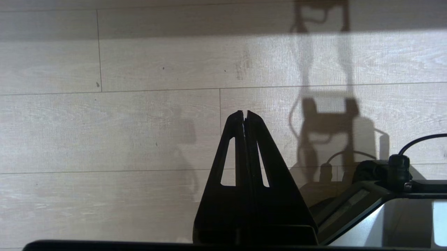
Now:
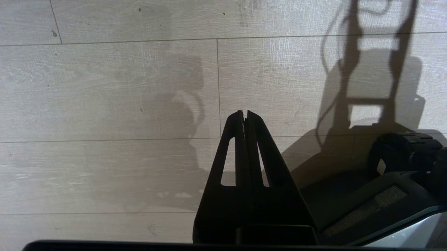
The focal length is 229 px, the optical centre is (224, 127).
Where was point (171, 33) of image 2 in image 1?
[185, 84]
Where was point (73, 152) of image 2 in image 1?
[92, 182]
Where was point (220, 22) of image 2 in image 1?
[222, 77]
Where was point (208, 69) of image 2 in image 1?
[212, 111]
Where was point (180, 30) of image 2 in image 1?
[192, 82]
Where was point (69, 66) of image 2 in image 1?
[104, 108]
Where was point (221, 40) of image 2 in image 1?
[223, 89]
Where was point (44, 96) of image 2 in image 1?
[78, 132]
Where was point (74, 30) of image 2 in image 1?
[113, 82]
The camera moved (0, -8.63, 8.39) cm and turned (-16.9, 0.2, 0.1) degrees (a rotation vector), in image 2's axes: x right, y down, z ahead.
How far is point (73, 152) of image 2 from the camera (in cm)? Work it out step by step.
In image 1: (92, 182)
Lens distortion: small
With the camera's turn undone = (92, 182) rotated by (16.9, -0.2, -0.1) degrees = (94, 114)
Shift in y = 114 - 152 = -38 px
Pixels from centre = 114 - 127 = -13 px
Depth = (focal length * move down - pixels from centre * move ahead) / shift = (229 * (-8.63) - (-13) * 8.39) / (-38) = (-1976.27 - (-109.07)) / (-38) = -1867.2 / (-38) = 49.1 cm
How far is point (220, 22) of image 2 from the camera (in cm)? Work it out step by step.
In image 1: (222, 77)
Lens distortion: small
With the camera's turn undone = (222, 77) rotated by (16.9, -0.2, -0.1) degrees = (221, -1)
Shift in y = -1 - 22 = -23 px
Pixels from centre = -1 - 127 = -128 px
Depth = (focal length * move down - pixels from centre * move ahead) / shift = (229 * (-8.63) - (-128) * 8.39) / (-23) = (-1976.27 - (-1073.92)) / (-23) = -902.35 / (-23) = 39.2 cm
